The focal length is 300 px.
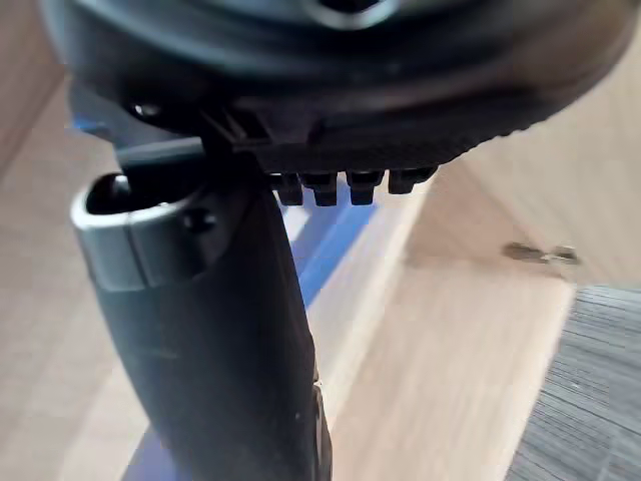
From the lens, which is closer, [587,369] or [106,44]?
[106,44]

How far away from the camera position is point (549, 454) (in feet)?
1.544

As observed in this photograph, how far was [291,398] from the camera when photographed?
6.6 centimetres

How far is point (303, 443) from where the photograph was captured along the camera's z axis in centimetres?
7.1

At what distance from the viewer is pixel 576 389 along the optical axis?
485 millimetres

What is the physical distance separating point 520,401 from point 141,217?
2.055 ft

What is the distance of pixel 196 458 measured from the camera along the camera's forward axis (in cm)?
6.0

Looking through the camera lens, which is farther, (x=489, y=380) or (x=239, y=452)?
(x=489, y=380)

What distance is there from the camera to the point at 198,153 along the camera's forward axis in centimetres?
4.9

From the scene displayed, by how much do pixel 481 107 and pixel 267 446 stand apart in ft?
0.249

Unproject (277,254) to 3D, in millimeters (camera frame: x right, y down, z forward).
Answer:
(-10, 2, 63)

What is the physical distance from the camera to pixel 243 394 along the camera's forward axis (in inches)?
2.27

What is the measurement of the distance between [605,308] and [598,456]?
22.9cm

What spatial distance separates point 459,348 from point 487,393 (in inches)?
3.29

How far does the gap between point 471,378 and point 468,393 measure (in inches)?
1.03

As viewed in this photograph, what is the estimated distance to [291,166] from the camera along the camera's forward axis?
6.8 centimetres

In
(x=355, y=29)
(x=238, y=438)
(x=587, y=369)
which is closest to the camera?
(x=355, y=29)

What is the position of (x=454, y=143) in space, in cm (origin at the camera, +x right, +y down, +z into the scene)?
(2.4, -1.9, 5.8)

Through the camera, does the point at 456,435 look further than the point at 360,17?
Yes

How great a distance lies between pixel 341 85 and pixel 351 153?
18mm

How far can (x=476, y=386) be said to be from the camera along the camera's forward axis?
0.532m

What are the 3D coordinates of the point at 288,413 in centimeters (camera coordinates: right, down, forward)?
(-0.8, 3.7, 6.5)

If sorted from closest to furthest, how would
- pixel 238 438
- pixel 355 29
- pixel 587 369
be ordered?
pixel 355 29 < pixel 238 438 < pixel 587 369
